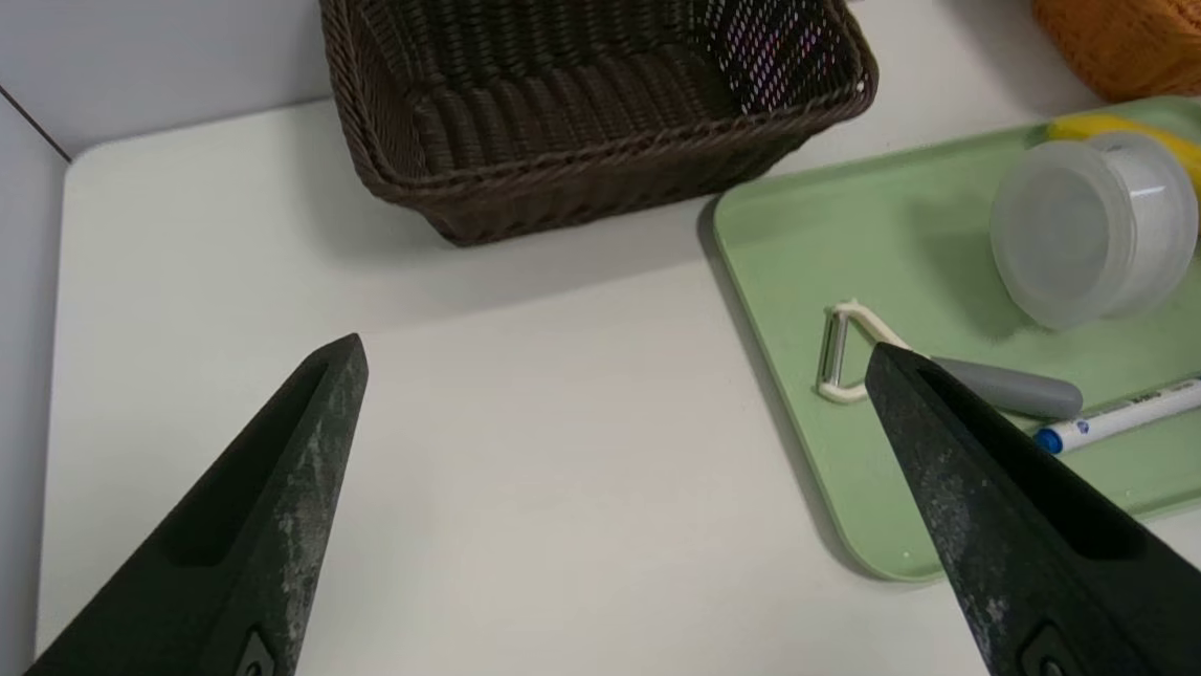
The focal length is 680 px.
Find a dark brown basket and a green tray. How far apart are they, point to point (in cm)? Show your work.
Dark brown basket: pixel (547, 113), depth ≈ 48.9 cm
Green tray: pixel (863, 232), depth ≈ 45.0 cm
Gap in the image plane ≈ 23.3 cm
Depth gap = 48.9 − 45.0 = 3.9 cm
Total distance = √(gap in the image plane² + depth gap²) = √(23.3² + 3.9²) = 23.6 cm
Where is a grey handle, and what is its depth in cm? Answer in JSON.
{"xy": [1017, 391], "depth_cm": 37.9}
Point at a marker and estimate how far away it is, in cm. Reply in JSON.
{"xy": [1184, 396], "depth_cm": 38.3}
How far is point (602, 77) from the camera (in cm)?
50.4
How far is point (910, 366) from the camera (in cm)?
11.6
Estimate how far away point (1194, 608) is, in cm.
7.0
